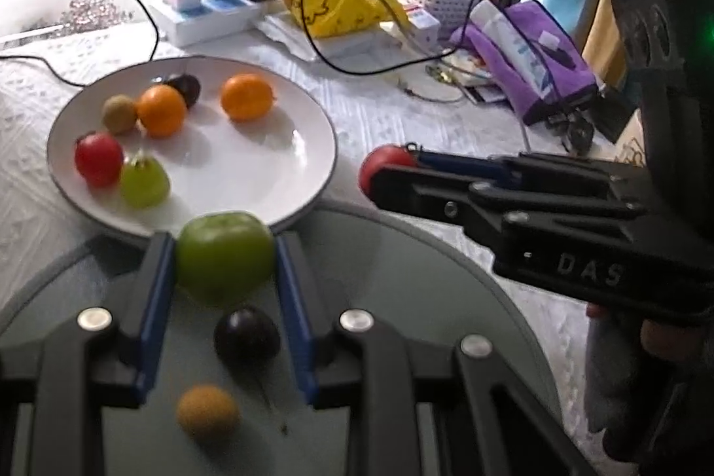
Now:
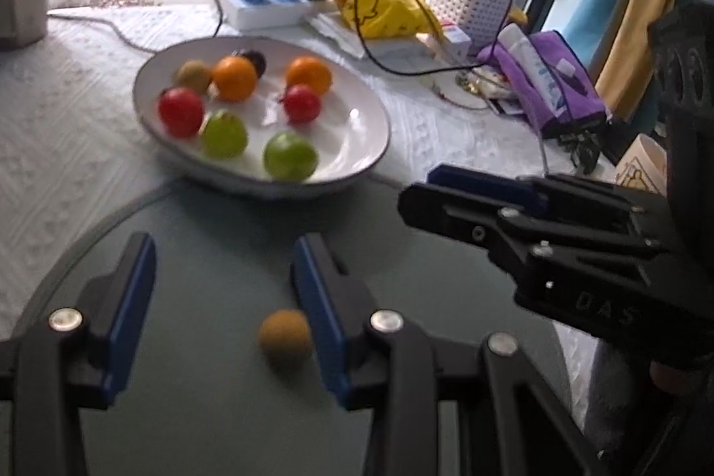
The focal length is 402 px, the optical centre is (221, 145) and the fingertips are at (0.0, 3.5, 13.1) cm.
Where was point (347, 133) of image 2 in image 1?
[289, 159]
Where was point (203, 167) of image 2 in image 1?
[115, 225]
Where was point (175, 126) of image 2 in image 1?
[91, 177]
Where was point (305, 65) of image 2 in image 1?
[242, 83]
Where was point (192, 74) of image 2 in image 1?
[115, 112]
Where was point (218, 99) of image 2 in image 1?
[146, 136]
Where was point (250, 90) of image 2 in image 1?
[179, 121]
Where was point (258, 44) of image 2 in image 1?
[192, 65]
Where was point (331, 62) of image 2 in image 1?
[274, 75]
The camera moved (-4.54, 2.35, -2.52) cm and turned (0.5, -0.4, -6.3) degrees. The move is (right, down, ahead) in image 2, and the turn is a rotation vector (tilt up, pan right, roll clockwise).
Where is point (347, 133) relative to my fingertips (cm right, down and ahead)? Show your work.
Same point in image 1: (289, 159)
Lens distortion: small
Without the rotation = (289, 159) rotated by (-0.5, 0.4, 6.3) degrees = (290, 170)
Shift in x = 290 − 347 = -57 px
Pixels from centre = 290 − 221 = 69 px
Depth = (focal length × move right − pixels from centre × move ahead) ÷ shift = (402 × (-4.54) − 69 × (-2.52)) ÷ (-57) = (-1825.08 − (-173.88)) ÷ (-57) = -1651.2 ÷ (-57) = 29.0 cm
Right of the camera ≈ 9.5 cm
Down from the camera ≈ -0.9 cm
From the fingertips = (right, down, depth) − fingertips = (9.5, -0.9, 29.0) − (0.0, 3.5, 13.1) = (9.5, -4.4, 15.9) cm
Between the fingers? no
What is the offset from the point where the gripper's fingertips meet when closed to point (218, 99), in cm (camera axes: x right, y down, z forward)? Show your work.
Same point in image 1: (146, 136)
Lens distortion: small
Without the rotation = (146, 136) rotated by (-0.5, 0.4, 6.3) degrees = (150, 132)
Shift in x = 150 − 218 = -68 px
Pixels from centre = 150 − 221 = -71 px
Depth = (focal length × move right − pixels from centre × move ahead) ÷ shift = (402 × (-4.54) − (-71) × (-2.52)) ÷ (-68) = (-1825.08 − 178.92) ÷ (-68) = -2004 ÷ (-68) = 29.5 cm
Right of the camera = (x − centre x) × depth ÷ focal length = (218 − 221) × 29.5 ÷ 402 = -0.2 cm
Down from the camera = (y − centre y) × depth ÷ focal length = (99 − 145) × 29.5 ÷ 402 = -3.4 cm
From the fingertips = (right, down, depth) − fingertips = (-0.2, -3.4, 29.5) − (0.0, 3.5, 13.1) = (-0.2, -6.9, 16.4) cm
Between the fingers? no
